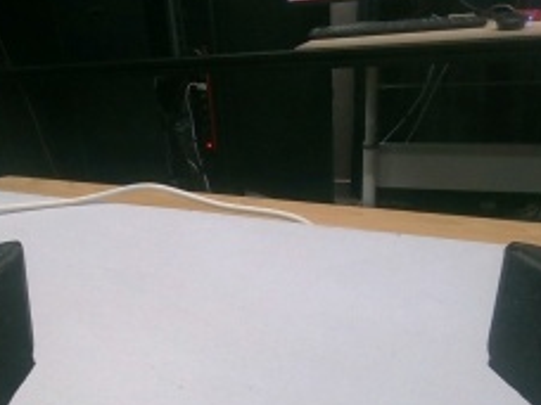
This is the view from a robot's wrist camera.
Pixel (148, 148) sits 169.8 cm from the camera.
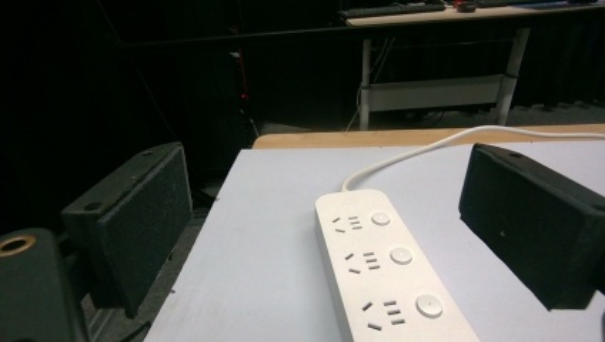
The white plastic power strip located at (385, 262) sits 22.3 cm from the camera.
